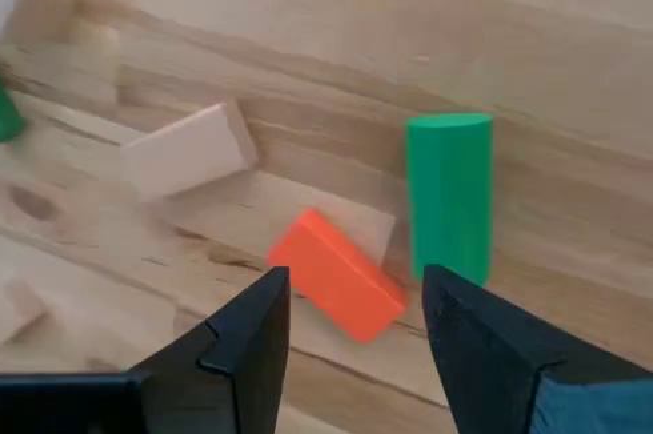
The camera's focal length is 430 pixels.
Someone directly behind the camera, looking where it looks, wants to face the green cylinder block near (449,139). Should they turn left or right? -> right
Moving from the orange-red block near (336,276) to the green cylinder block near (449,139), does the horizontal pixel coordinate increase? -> yes
